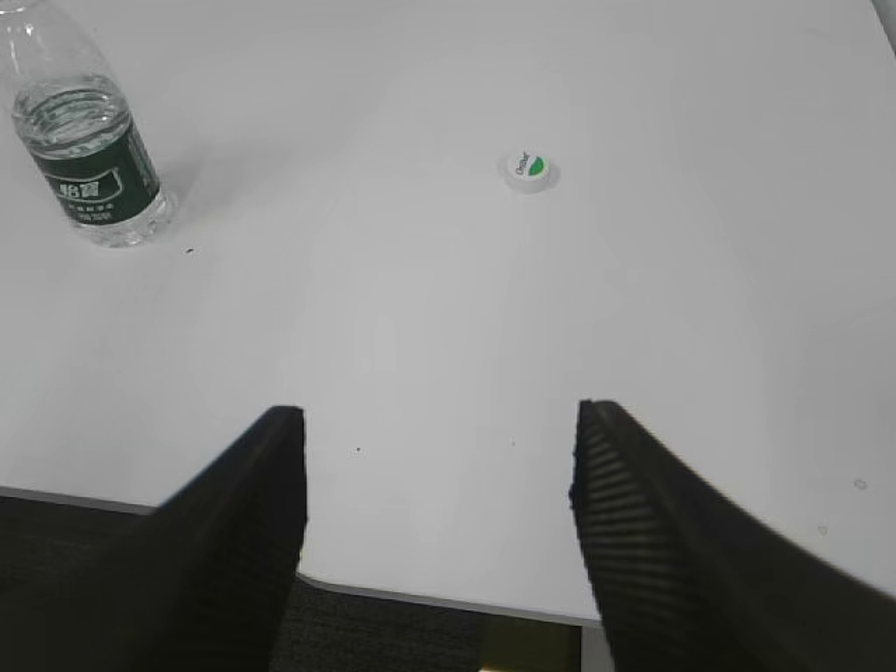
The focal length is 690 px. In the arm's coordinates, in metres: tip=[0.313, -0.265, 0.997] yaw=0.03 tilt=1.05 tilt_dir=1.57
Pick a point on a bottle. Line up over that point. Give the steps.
Bottle: at (63, 98)
Where the gripper would land: (408, 667)
Gap right in the image ~ -0.184 m
Gap up in the image ~ 0.249 m
Image right, in the arm's axes = (cos(yaw), sin(yaw)) = (cos(0.03), sin(0.03)) = (1.000, 0.030)
Image up, in the arm's axes = (-sin(yaw), cos(yaw)) = (-0.030, 1.000)
Move = gap right * image right + gap up * image up = -0.184 * (1.000, 0.030) + 0.249 * (-0.030, 1.000) = (-0.191, 0.243) m
Goal = tip + move = (0.313, -0.265) + (-0.191, 0.243) = (0.122, -0.022) m
Length of the move = sqrt((-0.191)**2 + 0.243**2) = 0.309 m
Lined up before the move (within 0.02 m)? 0.309 >= 0.02, so no
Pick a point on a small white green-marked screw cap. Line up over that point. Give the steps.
Small white green-marked screw cap: at (524, 168)
Where the gripper would land: (408, 667)
Gap right in the image ~ 0.075 m
Gap up in the image ~ 0.308 m
Image right, in the arm's axes = (cos(yaw), sin(yaw)) = (cos(0.03), sin(0.03)) = (1.000, 0.030)
Image up, in the arm's axes = (-sin(yaw), cos(yaw)) = (-0.030, 1.000)
Move = gap right * image right + gap up * image up = 0.075 * (1.000, 0.030) + 0.308 * (-0.030, 1.000) = (0.066, 0.310) m
Goal = tip + move = (0.313, -0.265) + (0.066, 0.310) = (0.379, 0.045) m
Length of the move = sqrt(0.066**2 + 0.310**2) = 0.317 m
Lined up before the move (within 0.02 m)? 0.317 >= 0.02, so no
